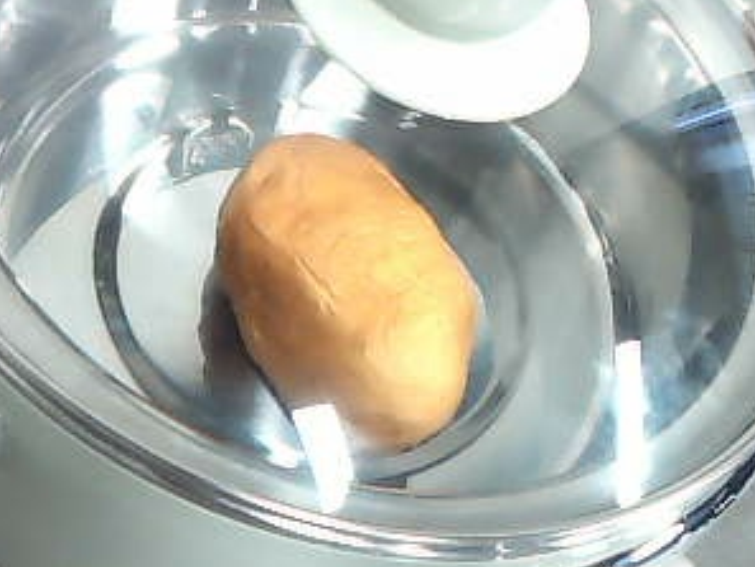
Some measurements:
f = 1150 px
* **the potato z distance from camera (m):** 0.29
* **the potato width, estimated (m):** 0.07
